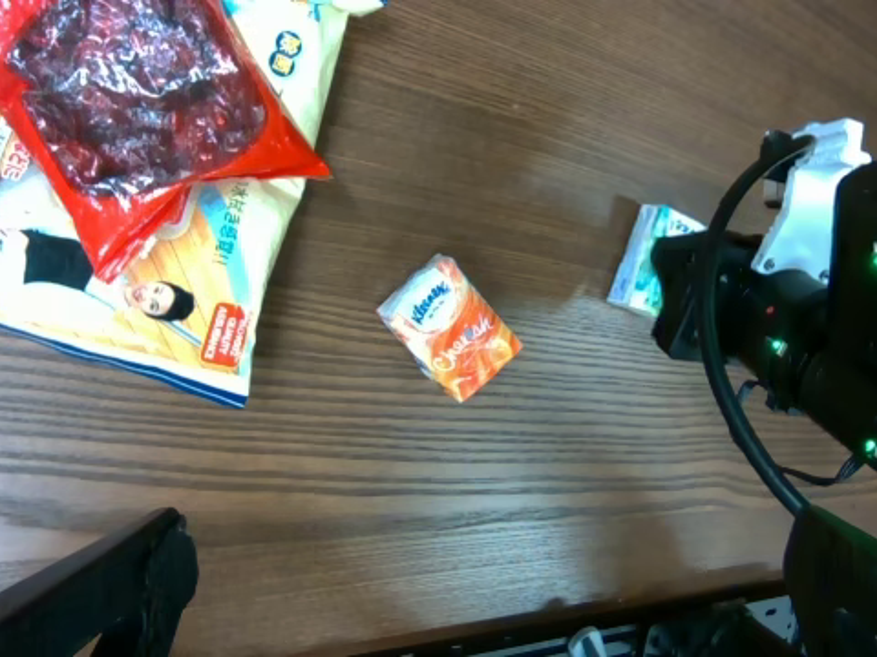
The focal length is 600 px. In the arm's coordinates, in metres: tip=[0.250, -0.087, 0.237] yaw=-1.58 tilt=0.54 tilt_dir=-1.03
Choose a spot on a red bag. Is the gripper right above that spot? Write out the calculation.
Red bag: pixel (136, 92)
Going straight down, the gripper lands at: (270, 316)
Error right in the picture ≈ -0.051 m
Error up in the picture ≈ 0.100 m
Picture right, in the arm's axes = (cos(yaw), sin(yaw)) = (cos(-1.58), sin(-1.58)) = (-0.009, -1.000)
Picture up, in the arm's axes = (-sin(yaw), cos(yaw)) = (1.000, -0.009)
Move = error right * picture right + error up * picture up = -0.051 * (-0.009, -1.000) + 0.100 * (1.000, -0.009) = (0.100, 0.050) m
New position = tip + move = (0.250, -0.087) + (0.100, 0.050) = (0.350, -0.037) m
Distance to move = sqrt(0.100^2 + 0.050^2) = 0.112 m
Lined up (within 0.02 m)? 0.112 >= 0.02, so no
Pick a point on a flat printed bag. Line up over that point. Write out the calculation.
Flat printed bag: pixel (128, 278)
Going straight down, the gripper lands at: (270, 316)
Error right in the picture ≈ -0.060 m
Error up in the picture ≈ 0.027 m
Picture right, in the arm's axes = (cos(yaw), sin(yaw)) = (cos(-1.58), sin(-1.58)) = (-0.009, -1.000)
Picture up, in the arm's axes = (-sin(yaw), cos(yaw)) = (1.000, -0.009)
Move = error right * picture right + error up * picture up = -0.060 * (-0.009, -1.000) + 0.027 * (1.000, -0.009) = (0.028, 0.060) m
New position = tip + move = (0.250, -0.087) + (0.028, 0.060) = (0.278, -0.027) m
Distance to move = sqrt(0.028^2 + 0.060^2) = 0.066 m
Lined up before the move (within 0.02 m)? 0.066 >= 0.02, so no
